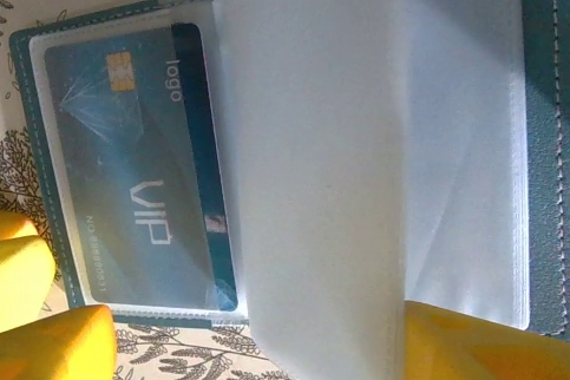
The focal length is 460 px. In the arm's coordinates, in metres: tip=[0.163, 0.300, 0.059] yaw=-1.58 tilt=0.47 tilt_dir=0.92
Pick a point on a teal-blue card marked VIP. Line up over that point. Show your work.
Teal-blue card marked VIP: pixel (141, 176)
Spot straight below the gripper: (289, 272)
Gap right in the picture ≈ -0.048 m
Gap up in the picture ≈ 0.021 m
Picture right, in the arm's axes = (cos(yaw), sin(yaw)) = (cos(-1.58), sin(-1.58)) = (-0.009, -1.000)
Picture up, in the arm's axes = (-sin(yaw), cos(yaw)) = (1.000, -0.009)
Move = gap right × picture right + gap up × picture up = -0.048 × (-0.009, -1.000) + 0.021 × (1.000, -0.009) = (0.021, 0.048) m
Goal = tip + move = (0.163, 0.300) + (0.021, 0.048) = (0.184, 0.348) m
Distance to move = √(0.021² + 0.048²) = 0.052 m
Lined up before moving (within 0.02 m)? 0.052 ≥ 0.02, so no
